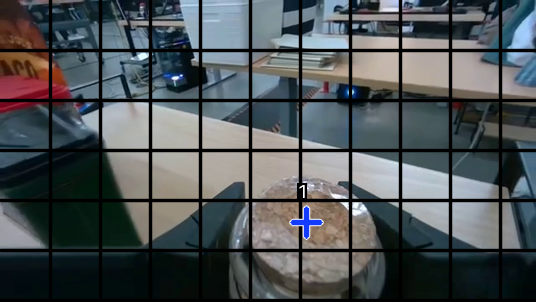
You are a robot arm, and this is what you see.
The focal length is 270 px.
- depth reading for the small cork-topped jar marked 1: 7.1 cm.
